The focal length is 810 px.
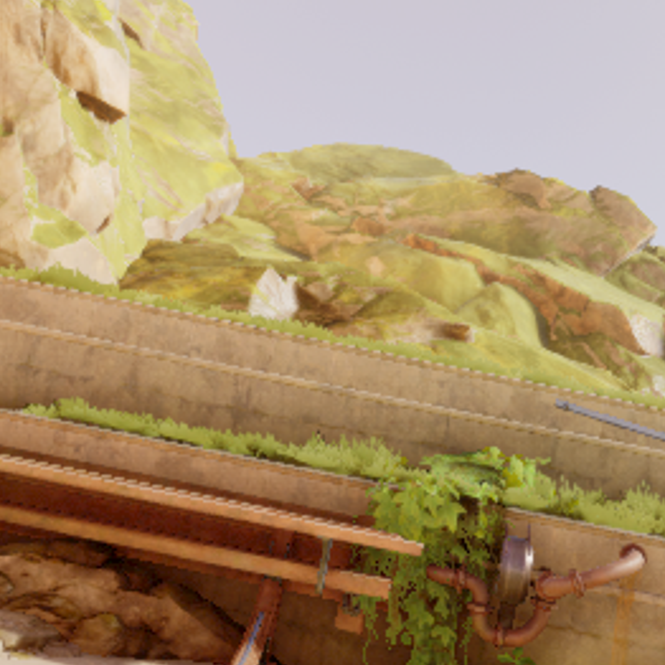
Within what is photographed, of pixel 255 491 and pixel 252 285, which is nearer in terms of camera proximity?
pixel 255 491

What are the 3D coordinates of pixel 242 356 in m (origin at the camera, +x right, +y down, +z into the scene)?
(-1.09, 0.26, 10.18)

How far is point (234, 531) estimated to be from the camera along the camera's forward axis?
8663mm

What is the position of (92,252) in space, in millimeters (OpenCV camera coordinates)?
(-3894, -1363, 13479)

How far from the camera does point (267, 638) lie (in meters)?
8.31

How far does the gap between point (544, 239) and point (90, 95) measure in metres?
12.3

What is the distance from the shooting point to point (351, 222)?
847 inches

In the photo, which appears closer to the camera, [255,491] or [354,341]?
[255,491]

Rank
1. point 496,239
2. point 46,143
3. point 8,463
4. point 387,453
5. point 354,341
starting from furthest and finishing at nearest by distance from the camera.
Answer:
1. point 496,239
2. point 46,143
3. point 354,341
4. point 387,453
5. point 8,463

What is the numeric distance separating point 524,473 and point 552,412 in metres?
1.05

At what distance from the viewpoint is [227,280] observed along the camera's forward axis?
14.3m

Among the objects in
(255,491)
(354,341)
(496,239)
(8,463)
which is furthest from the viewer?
(496,239)

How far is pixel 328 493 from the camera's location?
865 cm

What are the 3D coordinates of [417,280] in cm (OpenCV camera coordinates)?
(199, -125, 1843)

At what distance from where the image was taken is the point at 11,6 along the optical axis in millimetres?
13665

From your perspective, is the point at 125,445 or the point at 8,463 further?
the point at 125,445

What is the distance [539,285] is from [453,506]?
1136 centimetres

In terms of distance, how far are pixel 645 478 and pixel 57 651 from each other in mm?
6995

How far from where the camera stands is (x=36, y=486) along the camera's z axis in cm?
900

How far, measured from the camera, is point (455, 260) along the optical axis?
19.1 m

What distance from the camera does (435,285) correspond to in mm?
18119

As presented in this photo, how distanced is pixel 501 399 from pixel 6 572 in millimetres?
5854

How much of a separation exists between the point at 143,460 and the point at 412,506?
2.93 m
